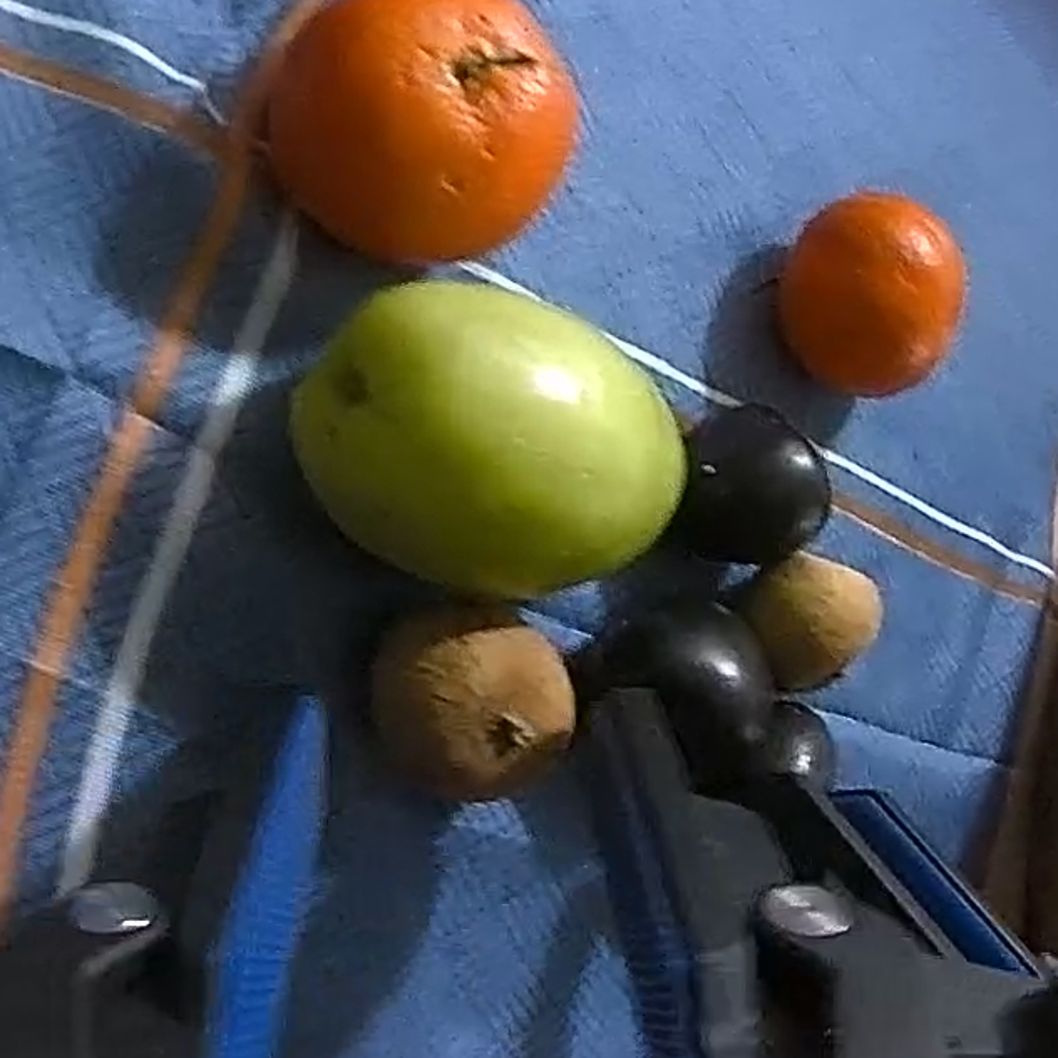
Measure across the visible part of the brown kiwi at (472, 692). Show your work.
Actual size ≈ 2.5 cm
Edge pixels: (472, 608), (472, 801)
Apparent size = 801 − 608 = 193 px
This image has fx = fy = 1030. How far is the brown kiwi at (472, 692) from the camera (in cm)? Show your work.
Distance from the camera = focal length × actual size / apparent size = 1030 × 2.5 / 193 = 13.3 cm
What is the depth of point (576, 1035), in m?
0.145
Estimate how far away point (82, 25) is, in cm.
12.4
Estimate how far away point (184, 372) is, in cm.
12.8
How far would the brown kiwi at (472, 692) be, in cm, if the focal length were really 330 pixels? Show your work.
Distance from the camera = focal length × actual size / apparent size = 330 × 2.5 / 193 = 4.3 cm
